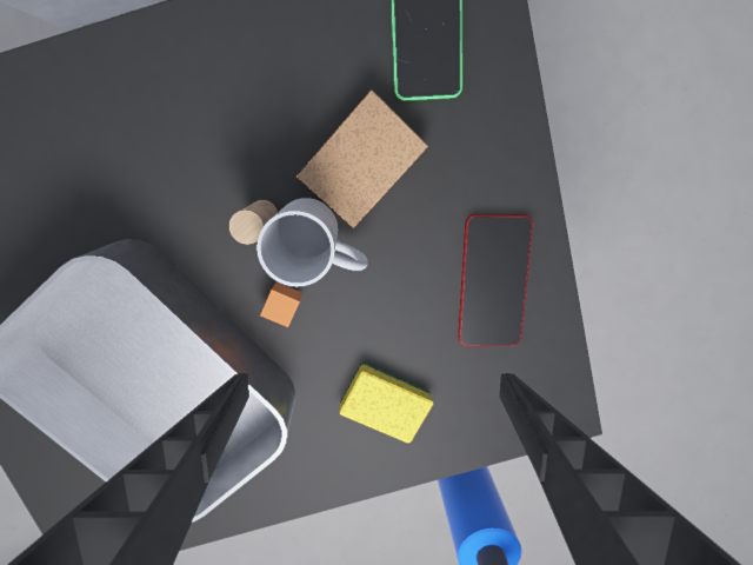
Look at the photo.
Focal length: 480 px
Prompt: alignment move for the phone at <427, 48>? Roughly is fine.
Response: Roughly 54mm right and 163mm up.

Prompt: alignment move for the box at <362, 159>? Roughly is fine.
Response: Roughly 12mm left and 55mm up.

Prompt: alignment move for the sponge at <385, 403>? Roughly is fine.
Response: Roughly 13mm right and 229mm down.

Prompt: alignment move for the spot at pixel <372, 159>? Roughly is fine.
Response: Roughly 2mm left and 55mm up.

